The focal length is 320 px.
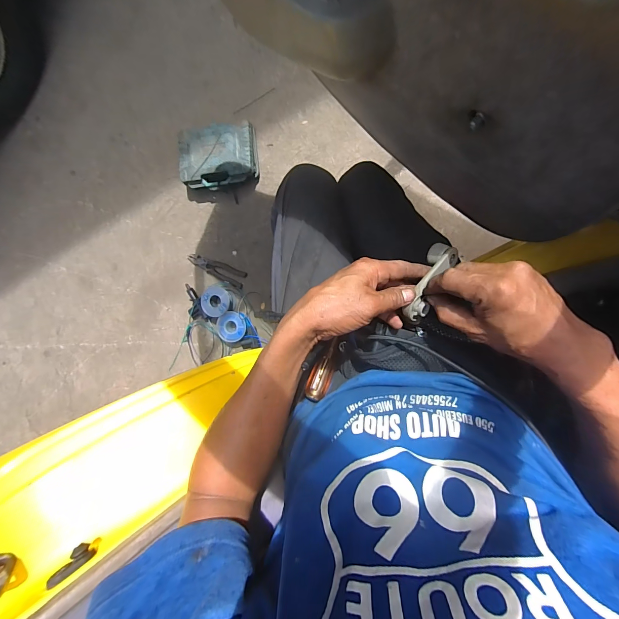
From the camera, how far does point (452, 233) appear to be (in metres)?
0.944

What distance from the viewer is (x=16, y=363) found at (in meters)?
1.212

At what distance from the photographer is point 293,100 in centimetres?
99.3

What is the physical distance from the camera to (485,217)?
565mm

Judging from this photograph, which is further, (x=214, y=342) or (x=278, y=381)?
(x=214, y=342)

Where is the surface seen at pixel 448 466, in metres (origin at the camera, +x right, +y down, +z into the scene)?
(0.122, 0.138, 0.280)

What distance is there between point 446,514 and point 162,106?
1.305 metres

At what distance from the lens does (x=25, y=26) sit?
103.4 cm

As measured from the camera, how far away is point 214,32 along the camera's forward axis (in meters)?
0.973

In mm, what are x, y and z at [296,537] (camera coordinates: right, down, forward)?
(-10, 176, 245)

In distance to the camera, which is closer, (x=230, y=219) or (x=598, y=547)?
(x=598, y=547)

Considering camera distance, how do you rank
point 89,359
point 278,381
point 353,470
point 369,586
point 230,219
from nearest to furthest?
point 369,586
point 353,470
point 278,381
point 230,219
point 89,359

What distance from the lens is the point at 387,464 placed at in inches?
11.47

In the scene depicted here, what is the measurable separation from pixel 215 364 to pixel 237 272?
556 mm

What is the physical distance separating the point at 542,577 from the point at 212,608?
0.679ft

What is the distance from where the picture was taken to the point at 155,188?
1078mm

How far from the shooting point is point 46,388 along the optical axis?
1204 millimetres

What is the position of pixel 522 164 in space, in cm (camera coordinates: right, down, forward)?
(26.1, -17.7, 39.0)

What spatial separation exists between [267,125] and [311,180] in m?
0.628

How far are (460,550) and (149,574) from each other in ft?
0.782

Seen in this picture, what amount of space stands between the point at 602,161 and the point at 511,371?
0.245 meters

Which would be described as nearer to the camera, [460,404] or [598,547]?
[598,547]

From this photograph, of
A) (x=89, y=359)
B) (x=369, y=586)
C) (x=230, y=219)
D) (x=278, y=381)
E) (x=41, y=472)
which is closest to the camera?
(x=369, y=586)
